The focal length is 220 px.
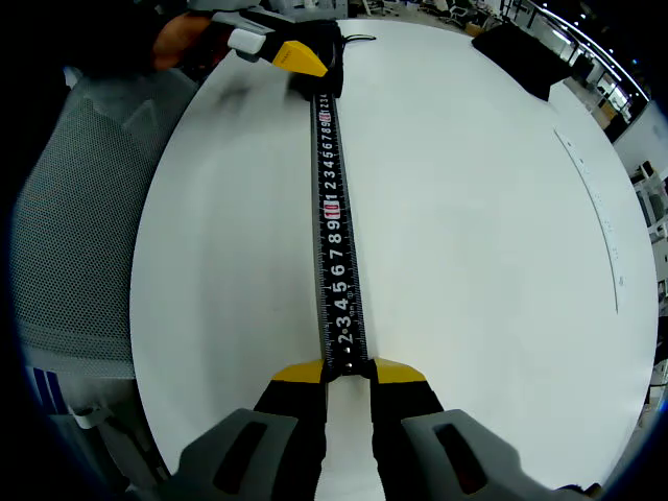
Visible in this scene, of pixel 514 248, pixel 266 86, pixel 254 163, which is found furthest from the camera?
pixel 266 86

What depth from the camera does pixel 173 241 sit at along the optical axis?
0.155 meters

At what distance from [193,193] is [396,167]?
18.1 cm

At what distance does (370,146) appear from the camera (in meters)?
0.168

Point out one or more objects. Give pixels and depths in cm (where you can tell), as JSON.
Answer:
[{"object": "power strip", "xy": [602, 214]}, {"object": "black case", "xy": [332, 68], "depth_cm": 15.5}, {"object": "blade", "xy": [332, 240], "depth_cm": 13.2}, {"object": "white table", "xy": [470, 271], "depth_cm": 13.7}]

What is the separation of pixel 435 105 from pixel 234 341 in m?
0.288

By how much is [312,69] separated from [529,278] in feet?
0.839

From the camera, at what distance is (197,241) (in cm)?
15.3

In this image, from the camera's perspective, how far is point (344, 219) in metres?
0.138

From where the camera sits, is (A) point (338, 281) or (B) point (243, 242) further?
(B) point (243, 242)

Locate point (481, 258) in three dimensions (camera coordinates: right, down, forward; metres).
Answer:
(0.102, 0.002, 0.139)

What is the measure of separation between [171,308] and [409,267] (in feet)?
0.616

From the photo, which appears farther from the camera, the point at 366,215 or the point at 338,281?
the point at 366,215

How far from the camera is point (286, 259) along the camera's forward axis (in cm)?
14.5

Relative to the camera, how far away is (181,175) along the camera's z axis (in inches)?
6.92

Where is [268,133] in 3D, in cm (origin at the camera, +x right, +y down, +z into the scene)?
(-7.0, -11.7, 18.0)

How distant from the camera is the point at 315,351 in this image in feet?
0.420

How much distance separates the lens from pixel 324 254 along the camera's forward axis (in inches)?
5.10
